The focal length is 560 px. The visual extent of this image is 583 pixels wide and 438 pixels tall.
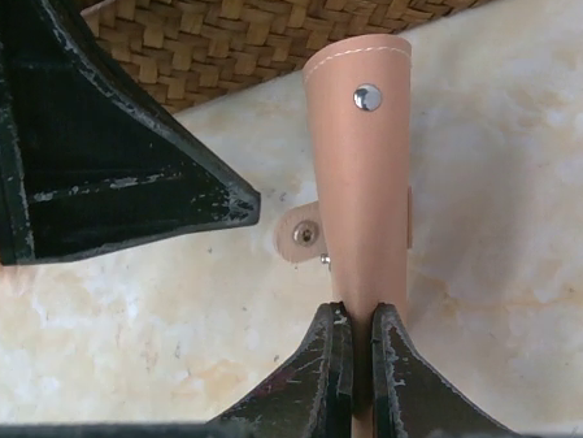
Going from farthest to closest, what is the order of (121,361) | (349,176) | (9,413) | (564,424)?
(9,413)
(121,361)
(564,424)
(349,176)

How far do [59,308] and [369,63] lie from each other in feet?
0.810

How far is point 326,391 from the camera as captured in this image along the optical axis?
89 millimetres

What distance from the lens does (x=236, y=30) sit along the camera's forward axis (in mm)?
246

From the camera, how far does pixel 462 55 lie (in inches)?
9.31

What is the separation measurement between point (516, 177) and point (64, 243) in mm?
164

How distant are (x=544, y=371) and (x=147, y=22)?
8.12 inches

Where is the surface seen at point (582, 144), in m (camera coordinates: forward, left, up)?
(0.201, -0.111, 0.029)

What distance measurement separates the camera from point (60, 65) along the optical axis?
0.172m

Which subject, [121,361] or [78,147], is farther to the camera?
[121,361]

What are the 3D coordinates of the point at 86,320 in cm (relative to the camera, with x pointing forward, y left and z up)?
(30.8, 10.4, -5.3)

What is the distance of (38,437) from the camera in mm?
36

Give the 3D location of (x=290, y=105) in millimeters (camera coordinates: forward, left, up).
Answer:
(277, -1, 54)

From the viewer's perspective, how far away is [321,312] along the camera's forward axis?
135 millimetres

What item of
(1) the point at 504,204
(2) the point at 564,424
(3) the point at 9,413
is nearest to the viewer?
(2) the point at 564,424

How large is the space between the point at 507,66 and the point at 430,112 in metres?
0.037

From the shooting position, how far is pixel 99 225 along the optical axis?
7.95 inches

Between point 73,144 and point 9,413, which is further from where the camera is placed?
point 9,413

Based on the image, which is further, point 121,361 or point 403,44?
point 121,361

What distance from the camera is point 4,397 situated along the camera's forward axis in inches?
12.73

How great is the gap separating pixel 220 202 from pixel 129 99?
4.9 centimetres

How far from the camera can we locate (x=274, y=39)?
0.253m

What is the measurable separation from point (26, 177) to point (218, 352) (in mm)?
117
